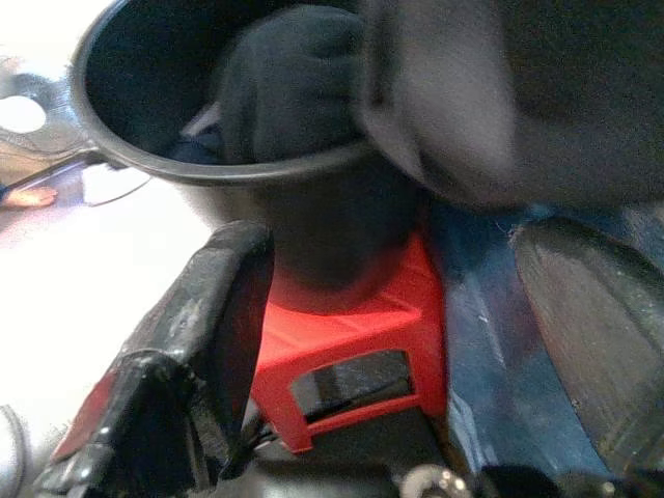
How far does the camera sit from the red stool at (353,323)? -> In this image, the depth of the red stool at (353,323) is roughly 458 mm.
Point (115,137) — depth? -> The estimated depth of point (115,137) from the camera is 254 mm.
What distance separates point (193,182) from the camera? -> From where the picture was taken, point (193,182) is about 220 mm away.
